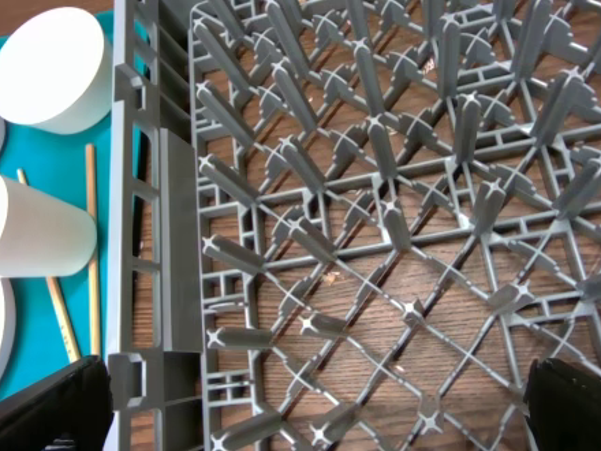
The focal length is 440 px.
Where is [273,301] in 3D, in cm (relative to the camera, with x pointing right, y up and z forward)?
(-1.9, -5.6, 32.8)

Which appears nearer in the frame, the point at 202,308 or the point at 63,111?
the point at 202,308

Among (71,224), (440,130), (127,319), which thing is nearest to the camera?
(127,319)

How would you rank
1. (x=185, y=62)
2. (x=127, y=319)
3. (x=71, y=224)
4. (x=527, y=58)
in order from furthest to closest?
(x=185, y=62) → (x=71, y=224) → (x=527, y=58) → (x=127, y=319)

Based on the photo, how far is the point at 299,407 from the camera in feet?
0.995

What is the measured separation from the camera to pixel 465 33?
12.54 inches

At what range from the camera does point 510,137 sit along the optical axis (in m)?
0.300

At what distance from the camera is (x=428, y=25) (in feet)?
1.076

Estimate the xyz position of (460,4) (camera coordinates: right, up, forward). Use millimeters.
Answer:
(126, 173, 337)

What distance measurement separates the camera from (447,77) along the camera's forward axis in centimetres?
29.5

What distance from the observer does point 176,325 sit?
0.293 meters

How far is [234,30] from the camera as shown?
1.253 ft

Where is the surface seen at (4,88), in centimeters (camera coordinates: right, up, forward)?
(-26.4, 12.3, 40.4)

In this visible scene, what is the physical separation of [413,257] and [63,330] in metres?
0.285

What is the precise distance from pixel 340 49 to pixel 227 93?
106mm

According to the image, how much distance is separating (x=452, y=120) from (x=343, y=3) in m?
0.144

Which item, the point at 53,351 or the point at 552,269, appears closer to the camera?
the point at 552,269

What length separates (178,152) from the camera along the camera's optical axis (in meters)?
0.340

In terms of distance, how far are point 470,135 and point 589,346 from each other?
0.476 ft

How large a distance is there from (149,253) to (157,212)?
82mm

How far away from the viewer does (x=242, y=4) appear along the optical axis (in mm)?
400

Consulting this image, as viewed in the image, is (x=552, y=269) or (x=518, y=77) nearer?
(x=552, y=269)

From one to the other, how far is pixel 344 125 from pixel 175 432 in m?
0.248
